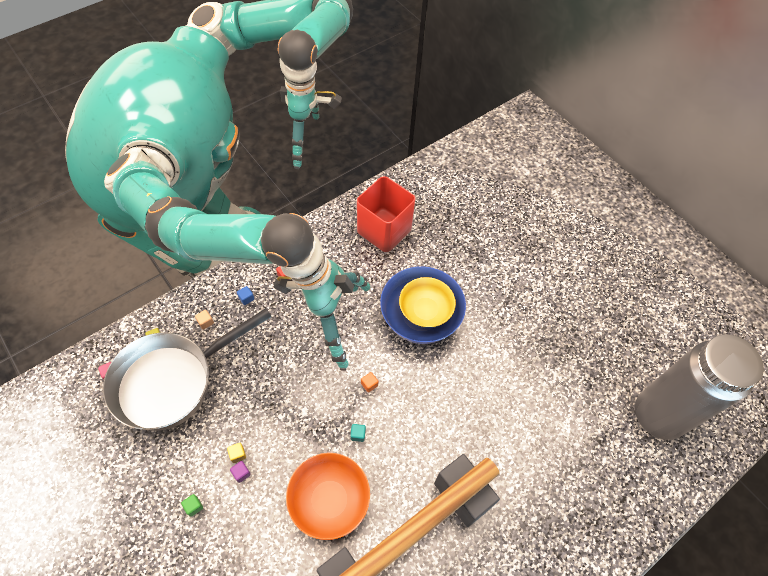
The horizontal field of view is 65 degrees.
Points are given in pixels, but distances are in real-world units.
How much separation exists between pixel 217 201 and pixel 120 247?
79.7 centimetres

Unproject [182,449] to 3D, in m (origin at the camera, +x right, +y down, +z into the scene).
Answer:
(-0.387, 0.310, 1.163)

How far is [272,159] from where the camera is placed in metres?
2.695

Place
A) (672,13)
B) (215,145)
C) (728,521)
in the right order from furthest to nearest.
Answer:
1. (728,521)
2. (215,145)
3. (672,13)

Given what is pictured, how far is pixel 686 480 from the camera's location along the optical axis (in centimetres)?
116.6

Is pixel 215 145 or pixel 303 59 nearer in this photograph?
pixel 303 59

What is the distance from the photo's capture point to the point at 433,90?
6.797 ft

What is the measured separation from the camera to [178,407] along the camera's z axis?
3.933 ft

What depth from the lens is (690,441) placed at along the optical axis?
120.4cm

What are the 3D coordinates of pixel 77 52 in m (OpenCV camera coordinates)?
(-1.515, -1.164, 2.992)

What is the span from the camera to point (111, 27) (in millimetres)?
3091

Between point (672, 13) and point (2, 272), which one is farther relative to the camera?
point (2, 272)

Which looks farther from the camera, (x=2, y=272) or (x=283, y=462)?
(x=2, y=272)

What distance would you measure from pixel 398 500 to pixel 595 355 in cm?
51.8

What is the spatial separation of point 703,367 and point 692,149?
59.1 cm

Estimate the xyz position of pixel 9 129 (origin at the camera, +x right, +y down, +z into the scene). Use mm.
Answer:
(-1690, -715, 2731)

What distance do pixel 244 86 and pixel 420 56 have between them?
3.928ft

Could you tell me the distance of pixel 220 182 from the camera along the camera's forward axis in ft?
5.141

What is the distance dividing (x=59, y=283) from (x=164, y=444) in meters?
1.485

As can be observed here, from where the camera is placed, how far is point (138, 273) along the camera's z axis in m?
2.385

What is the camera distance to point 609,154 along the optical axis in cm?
156.5

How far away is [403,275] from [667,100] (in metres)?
0.703

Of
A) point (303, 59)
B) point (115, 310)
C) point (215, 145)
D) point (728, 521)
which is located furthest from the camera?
point (115, 310)
